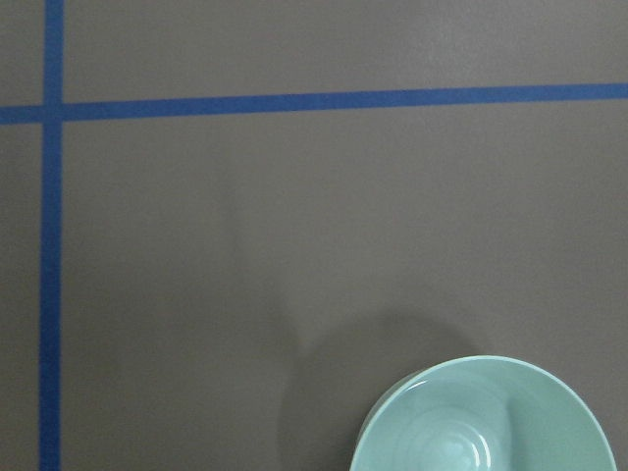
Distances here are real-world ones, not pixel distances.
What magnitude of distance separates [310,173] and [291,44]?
2.87 inches

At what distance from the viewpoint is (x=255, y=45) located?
25.0 centimetres

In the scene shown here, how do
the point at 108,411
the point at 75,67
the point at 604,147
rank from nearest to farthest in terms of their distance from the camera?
1. the point at 108,411
2. the point at 75,67
3. the point at 604,147

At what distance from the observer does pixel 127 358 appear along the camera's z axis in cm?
22.4

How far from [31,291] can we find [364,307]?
0.17 m

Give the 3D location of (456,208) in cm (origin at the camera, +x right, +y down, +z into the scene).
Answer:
(7.8, -1.6, 24.9)

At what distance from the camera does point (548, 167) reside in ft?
0.84

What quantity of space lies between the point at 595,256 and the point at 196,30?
25.3cm

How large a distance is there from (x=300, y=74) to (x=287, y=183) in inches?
2.44

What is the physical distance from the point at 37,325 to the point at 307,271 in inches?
5.31

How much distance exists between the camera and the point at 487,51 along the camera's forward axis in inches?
10.24

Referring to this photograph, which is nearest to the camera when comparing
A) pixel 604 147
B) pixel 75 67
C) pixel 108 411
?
pixel 108 411

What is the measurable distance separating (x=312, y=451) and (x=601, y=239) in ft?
0.64

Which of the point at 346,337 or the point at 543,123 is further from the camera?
the point at 543,123

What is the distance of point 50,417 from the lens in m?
0.22

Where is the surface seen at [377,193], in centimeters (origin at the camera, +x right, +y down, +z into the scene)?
(3.4, -2.4, 24.6)

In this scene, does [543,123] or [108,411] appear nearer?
[108,411]

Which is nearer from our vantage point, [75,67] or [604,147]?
[75,67]

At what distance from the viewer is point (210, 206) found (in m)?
0.24

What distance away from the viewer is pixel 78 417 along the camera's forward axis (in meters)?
0.22

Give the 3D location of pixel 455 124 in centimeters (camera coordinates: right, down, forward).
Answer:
(7.9, -6.4, 25.5)

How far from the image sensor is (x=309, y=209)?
9.53 inches

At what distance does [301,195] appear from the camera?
24.3 centimetres
